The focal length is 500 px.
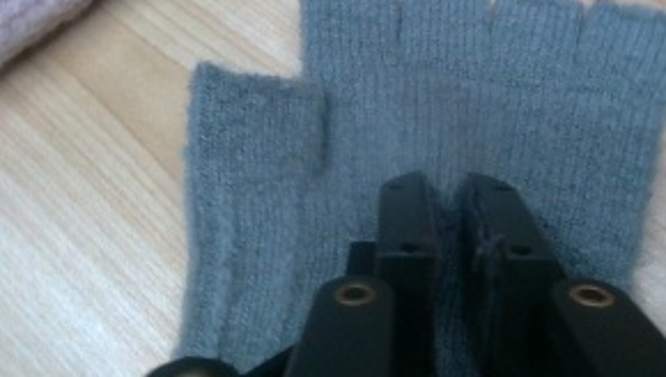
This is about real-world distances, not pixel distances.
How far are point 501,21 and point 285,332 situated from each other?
80 millimetres

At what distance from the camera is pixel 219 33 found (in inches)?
5.62

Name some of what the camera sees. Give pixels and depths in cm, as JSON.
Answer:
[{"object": "grey knit glove", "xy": [460, 93], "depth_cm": 10.3}]

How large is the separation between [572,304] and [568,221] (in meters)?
0.033

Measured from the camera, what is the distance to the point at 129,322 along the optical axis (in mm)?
118

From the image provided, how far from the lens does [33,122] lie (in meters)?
0.140

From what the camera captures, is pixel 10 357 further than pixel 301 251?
Yes

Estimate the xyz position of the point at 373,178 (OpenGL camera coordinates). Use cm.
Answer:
(0.8, 0.2, -10.0)

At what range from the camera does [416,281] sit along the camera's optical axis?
71mm

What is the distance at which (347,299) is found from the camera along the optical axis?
6.8 centimetres

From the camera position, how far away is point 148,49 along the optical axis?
0.471ft

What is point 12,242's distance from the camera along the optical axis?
5.05 inches

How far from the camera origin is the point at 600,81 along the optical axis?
9.7 cm

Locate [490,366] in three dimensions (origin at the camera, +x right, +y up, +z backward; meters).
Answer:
(0.024, -0.027, -0.072)

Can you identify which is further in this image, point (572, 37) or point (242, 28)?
point (242, 28)

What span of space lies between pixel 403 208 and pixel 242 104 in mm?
42

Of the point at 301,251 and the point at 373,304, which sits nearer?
the point at 373,304
